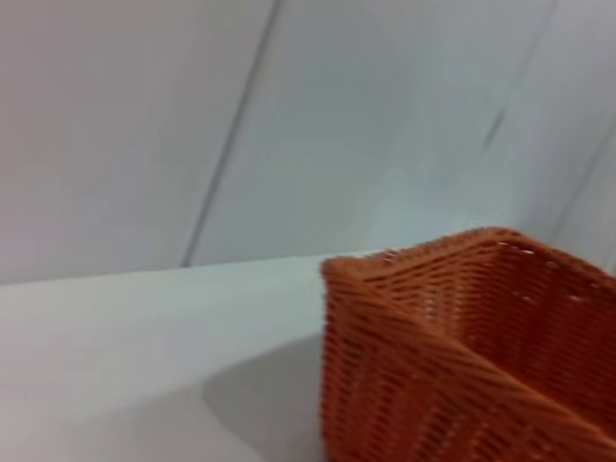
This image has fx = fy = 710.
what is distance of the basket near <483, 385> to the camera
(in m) About 0.269 meters
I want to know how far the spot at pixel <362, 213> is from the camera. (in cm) About 64.1 centimeters
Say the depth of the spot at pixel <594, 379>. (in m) About 0.491 meters
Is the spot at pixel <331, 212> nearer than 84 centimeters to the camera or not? Yes
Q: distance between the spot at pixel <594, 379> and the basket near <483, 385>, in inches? About 10.3 inches
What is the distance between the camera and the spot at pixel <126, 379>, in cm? About 35.1 centimeters
